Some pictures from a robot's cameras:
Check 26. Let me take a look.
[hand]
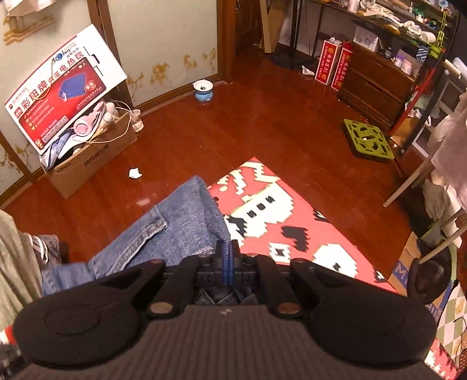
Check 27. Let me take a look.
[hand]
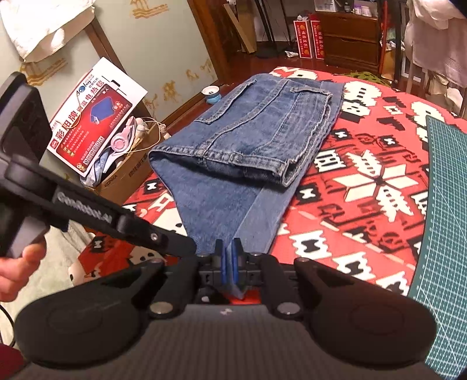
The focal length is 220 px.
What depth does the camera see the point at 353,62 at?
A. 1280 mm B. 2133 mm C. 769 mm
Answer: A.
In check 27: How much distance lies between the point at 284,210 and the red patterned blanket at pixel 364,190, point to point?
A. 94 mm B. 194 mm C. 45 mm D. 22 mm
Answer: A.
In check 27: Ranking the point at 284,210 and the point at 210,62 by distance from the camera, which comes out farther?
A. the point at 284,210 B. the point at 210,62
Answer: B.
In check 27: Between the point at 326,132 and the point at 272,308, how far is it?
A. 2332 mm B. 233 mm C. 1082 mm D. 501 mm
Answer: B.
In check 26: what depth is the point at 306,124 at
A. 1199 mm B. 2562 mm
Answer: A.
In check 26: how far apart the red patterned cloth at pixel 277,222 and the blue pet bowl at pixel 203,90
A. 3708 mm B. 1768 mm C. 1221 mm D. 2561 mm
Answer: C.
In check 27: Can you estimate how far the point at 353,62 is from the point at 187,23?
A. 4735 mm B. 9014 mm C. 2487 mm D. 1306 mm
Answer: D.
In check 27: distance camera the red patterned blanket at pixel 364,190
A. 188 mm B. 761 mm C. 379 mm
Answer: A.
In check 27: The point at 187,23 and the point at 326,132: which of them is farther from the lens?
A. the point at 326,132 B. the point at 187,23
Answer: B.
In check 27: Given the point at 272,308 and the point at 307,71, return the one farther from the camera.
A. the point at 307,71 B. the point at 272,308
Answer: A.
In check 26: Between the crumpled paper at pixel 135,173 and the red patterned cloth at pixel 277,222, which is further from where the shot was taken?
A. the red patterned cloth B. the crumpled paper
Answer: B.
